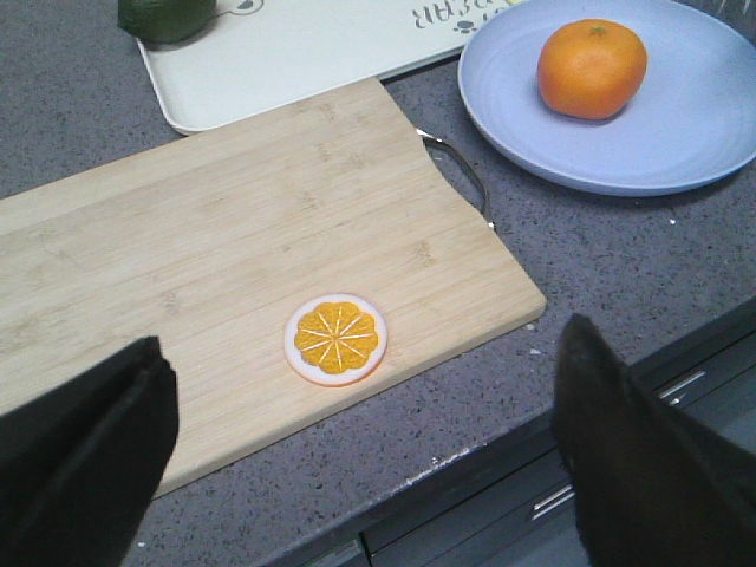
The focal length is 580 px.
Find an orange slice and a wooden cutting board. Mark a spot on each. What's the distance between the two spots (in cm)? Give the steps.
Orange slice: pixel (334, 337), depth ≈ 32.6 cm
Wooden cutting board: pixel (195, 241), depth ≈ 37.6 cm
Gap in the image plane ≈ 10.9 cm
Depth gap = 37.6 - 32.6 = 5.0 cm
Distance = sqrt(gap in the image plane^2 + depth gap^2) = sqrt(10.9^2 + 5.0^2) = 12.0 cm
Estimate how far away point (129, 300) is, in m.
0.351
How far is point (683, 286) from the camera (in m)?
0.353
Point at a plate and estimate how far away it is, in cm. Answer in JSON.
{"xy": [683, 132], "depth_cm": 43.1}
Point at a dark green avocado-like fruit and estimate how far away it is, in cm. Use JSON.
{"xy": [150, 20], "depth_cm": 49.3}
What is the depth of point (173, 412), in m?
0.101
